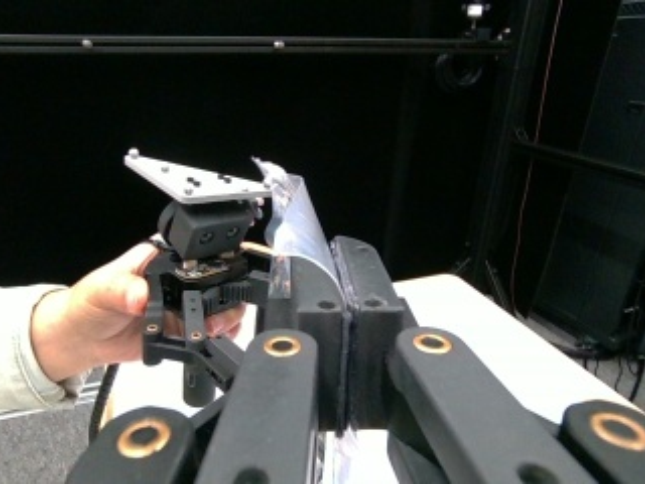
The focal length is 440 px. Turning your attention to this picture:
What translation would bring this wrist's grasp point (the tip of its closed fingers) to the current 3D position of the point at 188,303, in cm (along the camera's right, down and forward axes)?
(-7.5, 2.8, 12.6)

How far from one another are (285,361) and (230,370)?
141 mm

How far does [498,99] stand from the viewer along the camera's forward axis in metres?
1.440

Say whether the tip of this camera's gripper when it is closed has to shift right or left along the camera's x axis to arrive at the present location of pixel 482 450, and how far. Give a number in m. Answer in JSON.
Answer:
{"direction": "right", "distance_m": 0.018}

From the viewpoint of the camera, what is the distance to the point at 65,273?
3.839 ft

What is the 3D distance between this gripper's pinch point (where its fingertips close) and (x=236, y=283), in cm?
17.2

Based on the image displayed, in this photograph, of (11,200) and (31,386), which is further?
(11,200)

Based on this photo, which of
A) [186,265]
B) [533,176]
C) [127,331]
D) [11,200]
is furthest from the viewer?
[533,176]

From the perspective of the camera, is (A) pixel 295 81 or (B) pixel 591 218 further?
(B) pixel 591 218

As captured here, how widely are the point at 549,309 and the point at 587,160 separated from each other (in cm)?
76.4

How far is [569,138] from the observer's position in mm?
1443

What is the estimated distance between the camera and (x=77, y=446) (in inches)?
48.85

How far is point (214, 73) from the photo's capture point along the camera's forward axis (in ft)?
3.658

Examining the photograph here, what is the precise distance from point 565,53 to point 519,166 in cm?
35.8

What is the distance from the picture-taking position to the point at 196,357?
210mm

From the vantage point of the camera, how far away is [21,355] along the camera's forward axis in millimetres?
302

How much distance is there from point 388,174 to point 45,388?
50.23 inches

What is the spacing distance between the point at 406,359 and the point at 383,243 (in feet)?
5.022

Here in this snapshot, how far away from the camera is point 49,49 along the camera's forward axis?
0.904m

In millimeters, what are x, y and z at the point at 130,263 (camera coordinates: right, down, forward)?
(-122, 13, 270)

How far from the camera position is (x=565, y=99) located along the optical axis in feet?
4.618

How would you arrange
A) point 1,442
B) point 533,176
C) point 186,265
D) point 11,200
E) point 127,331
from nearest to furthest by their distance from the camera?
point 186,265 < point 127,331 < point 11,200 < point 1,442 < point 533,176

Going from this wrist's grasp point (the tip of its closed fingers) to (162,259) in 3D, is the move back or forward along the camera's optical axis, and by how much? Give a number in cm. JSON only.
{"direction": "forward", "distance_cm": 15.1}

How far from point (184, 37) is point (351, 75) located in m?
0.490

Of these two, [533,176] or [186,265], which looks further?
[533,176]

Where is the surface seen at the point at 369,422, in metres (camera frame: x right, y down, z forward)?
(0.009, 0.034, 0.084)

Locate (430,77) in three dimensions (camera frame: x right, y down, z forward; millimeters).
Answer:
(332, -510, 1383)
